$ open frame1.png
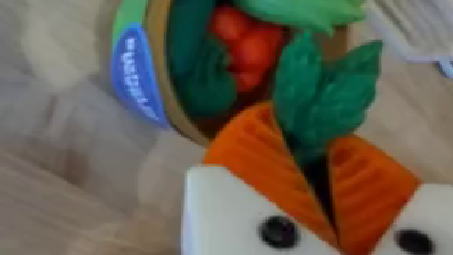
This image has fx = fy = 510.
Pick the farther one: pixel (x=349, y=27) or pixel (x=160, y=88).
Looks like pixel (x=349, y=27).
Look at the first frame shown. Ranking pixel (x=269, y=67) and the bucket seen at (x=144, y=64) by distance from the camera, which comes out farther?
My answer is pixel (x=269, y=67).
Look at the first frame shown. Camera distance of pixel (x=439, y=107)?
Its depth is about 57.7 centimeters.
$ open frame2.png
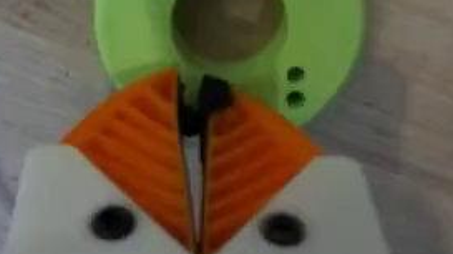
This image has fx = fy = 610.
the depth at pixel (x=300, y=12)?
Estimated at 19.3 centimeters.
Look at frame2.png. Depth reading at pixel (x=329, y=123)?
23.0 centimeters.
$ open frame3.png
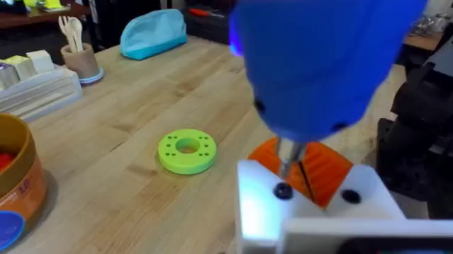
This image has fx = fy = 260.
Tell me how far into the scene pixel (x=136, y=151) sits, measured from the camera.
The depth is 40.2 centimeters.
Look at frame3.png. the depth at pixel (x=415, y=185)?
Estimated at 38.3 centimeters.
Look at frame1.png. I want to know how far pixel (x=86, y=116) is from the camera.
Pixel (x=86, y=116) sits about 33.1 centimeters away.
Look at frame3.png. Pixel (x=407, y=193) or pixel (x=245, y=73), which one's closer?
Pixel (x=407, y=193) is closer.
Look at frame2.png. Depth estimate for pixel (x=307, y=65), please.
About 20.0 centimeters from the camera.
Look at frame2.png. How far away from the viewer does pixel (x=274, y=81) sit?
I'd say 20.3 centimeters.
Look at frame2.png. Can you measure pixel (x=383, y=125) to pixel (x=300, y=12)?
I get 6.3 centimeters.
